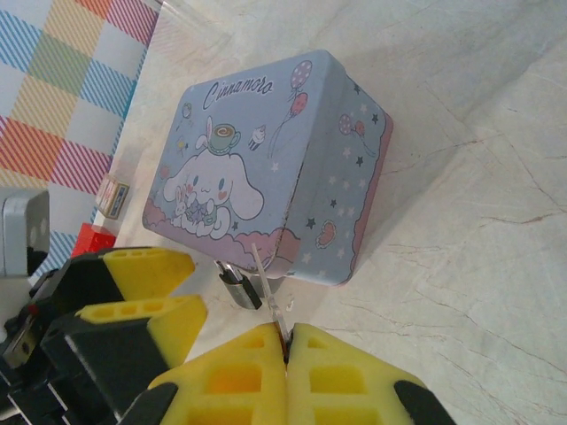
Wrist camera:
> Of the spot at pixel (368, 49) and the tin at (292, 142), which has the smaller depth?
the tin at (292, 142)
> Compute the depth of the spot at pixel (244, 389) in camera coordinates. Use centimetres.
7.4 centimetres
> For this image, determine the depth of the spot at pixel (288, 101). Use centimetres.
19.8 centimetres
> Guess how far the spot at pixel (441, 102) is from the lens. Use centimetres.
21.4 centimetres
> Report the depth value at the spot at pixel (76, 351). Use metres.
0.159 metres
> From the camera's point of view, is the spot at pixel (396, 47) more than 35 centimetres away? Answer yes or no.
no
